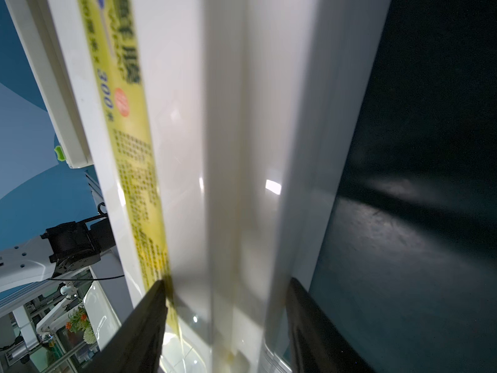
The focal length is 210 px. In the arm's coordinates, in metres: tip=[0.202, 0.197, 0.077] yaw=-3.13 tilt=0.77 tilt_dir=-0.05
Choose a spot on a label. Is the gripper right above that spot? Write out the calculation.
Label: at (108, 20)
Going straight down, the gripper lands at: (221, 297)
Offset right in the image ≈ -0.023 m
Offset up in the image ≈ 0.098 m
Image right, in the arm's axes = (cos(yaw), sin(yaw)) = (cos(-3.13), sin(-3.13)) = (-1.000, -0.012)
Image up, in the arm's axes = (-sin(yaw), cos(yaw)) = (0.012, -1.000)
Move = offset right × image right + offset up × image up = -0.023 × (-1.000, -0.012) + 0.098 × (0.012, -1.000) = (0.024, -0.098) m
Target = tip + move = (0.202, 0.197) + (0.024, -0.098) = (0.226, 0.099) m
Distance to move = √(0.024² + (-0.098)²) = 0.101 m
Lined up (within 0.02 m)? 0.101 ≥ 0.02, so no
